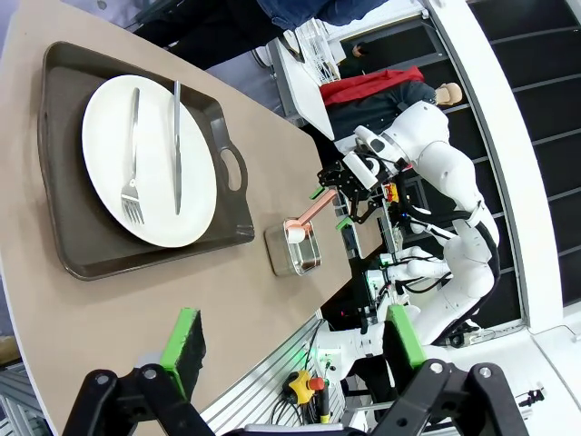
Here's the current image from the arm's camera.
1. I want to know how far the spot at pixel (352,185) is from the spot at pixel (460,120).
Options: 4054.4 cm | 940.9 cm | 1953.2 cm | 453.3 cm
453.3 cm
2. Less than 900 cm from the camera: is that where the spot at pixel (460,120) is?
Options: No | Yes
Yes
3. How far does the spot at pixel (142,398) lie from the point of view of this shot?
Options: 30.7 cm | 20.7 cm | 9.4 cm | 13.9 cm
9.4 cm
4. am i right that the spot at pixel (444,36) is further from camera than the spot at pixel (62,183)
Options: Yes | No
Yes
5. Which is nearest the camera out of the spot at pixel (352,185) and the spot at pixel (46,401)?
Options: the spot at pixel (352,185) | the spot at pixel (46,401)
the spot at pixel (46,401)
6. What is the distance between the camera and the spot at pixel (77,207)?
Options: 30.8 cm | 18.1 cm
30.8 cm
